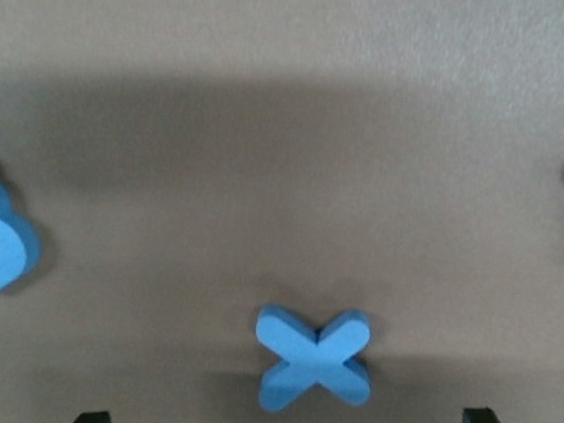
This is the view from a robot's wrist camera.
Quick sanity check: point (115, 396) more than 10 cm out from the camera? Yep.
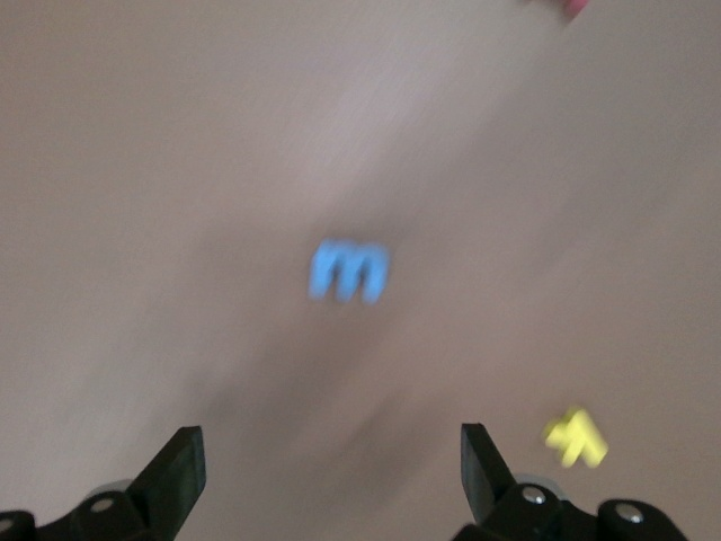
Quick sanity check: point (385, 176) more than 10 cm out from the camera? Yep.
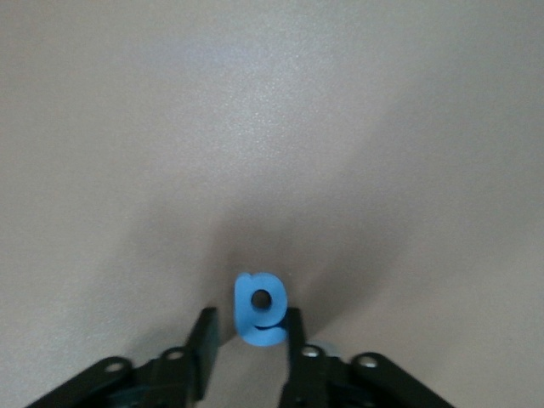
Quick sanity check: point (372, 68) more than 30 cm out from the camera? Nope.
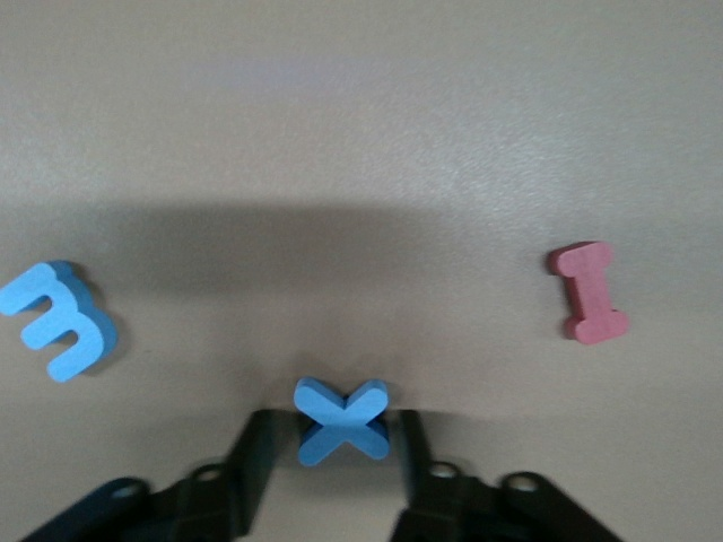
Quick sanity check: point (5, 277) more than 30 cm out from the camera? Nope.
